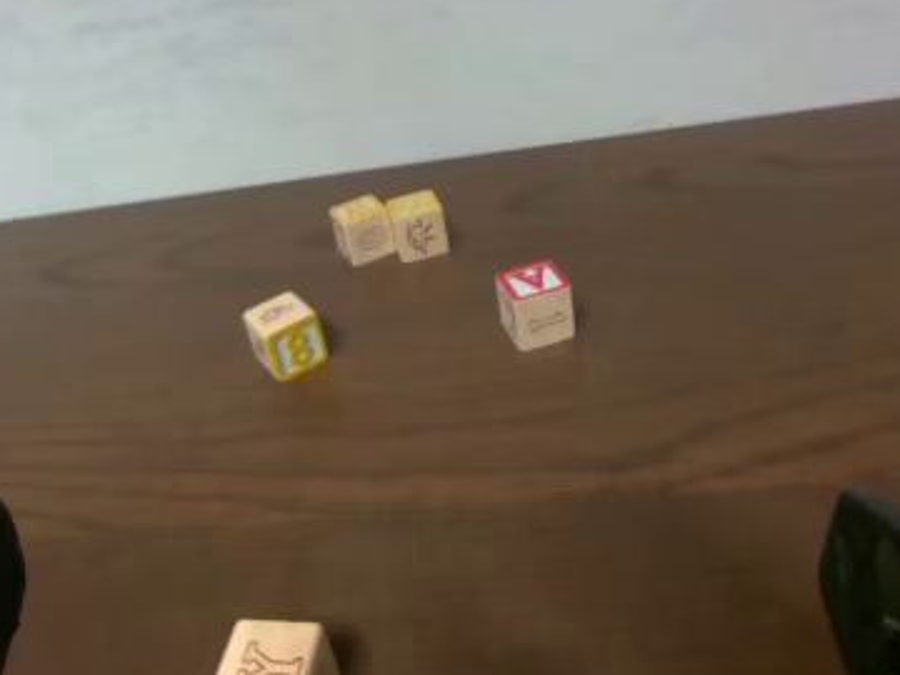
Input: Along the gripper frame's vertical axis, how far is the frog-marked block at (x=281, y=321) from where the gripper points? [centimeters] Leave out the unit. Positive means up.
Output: -11.8
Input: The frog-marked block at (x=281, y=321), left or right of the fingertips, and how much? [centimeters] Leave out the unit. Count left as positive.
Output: 6.3
